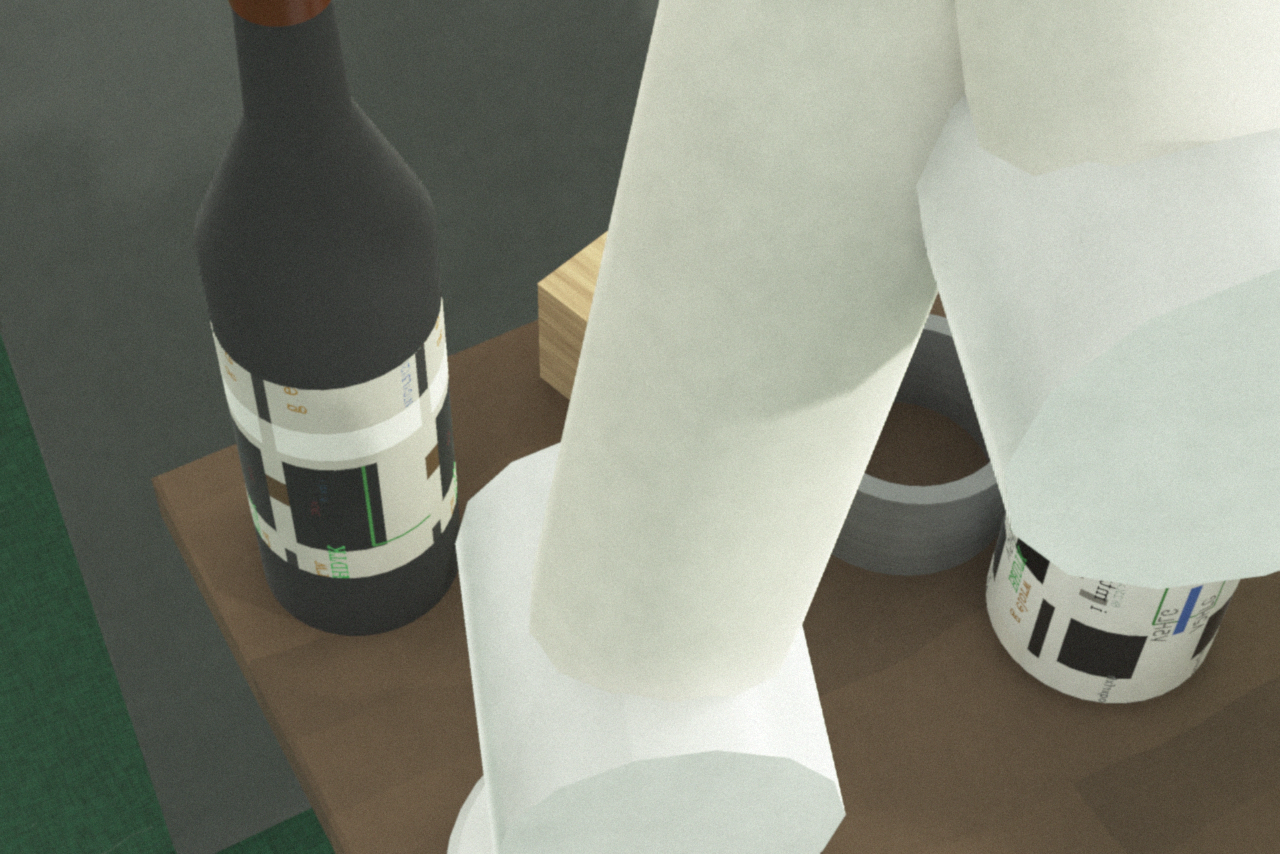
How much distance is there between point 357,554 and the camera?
77.2 cm

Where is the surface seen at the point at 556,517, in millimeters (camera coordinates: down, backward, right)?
(23, -546, -21)

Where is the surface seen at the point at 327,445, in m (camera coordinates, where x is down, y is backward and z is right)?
(0.006, -0.719, -0.103)

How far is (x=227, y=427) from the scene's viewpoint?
127.3 centimetres

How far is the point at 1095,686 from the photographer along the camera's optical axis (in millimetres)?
790

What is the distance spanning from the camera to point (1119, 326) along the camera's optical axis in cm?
35.5

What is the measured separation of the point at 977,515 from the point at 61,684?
1.089 m

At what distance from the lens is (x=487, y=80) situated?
1.169 metres

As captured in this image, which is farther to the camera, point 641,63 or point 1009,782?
point 641,63

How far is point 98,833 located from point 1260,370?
1.412 m

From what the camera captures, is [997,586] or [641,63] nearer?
[997,586]

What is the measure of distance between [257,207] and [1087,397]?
0.348 meters

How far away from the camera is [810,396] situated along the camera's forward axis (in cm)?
46.6

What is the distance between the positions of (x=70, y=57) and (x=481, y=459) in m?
0.311

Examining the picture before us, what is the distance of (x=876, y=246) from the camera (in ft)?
1.412

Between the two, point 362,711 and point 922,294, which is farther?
point 362,711

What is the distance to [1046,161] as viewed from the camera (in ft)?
1.235

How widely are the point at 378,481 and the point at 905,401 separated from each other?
246 millimetres

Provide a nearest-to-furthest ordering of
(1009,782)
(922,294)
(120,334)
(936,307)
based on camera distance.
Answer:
(922,294) < (1009,782) < (936,307) < (120,334)

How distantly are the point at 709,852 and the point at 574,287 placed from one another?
29.9 cm

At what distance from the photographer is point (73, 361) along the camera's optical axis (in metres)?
1.165

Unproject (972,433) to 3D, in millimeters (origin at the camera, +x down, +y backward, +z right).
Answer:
(3, -875, 133)

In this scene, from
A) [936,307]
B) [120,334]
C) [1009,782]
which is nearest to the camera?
[1009,782]
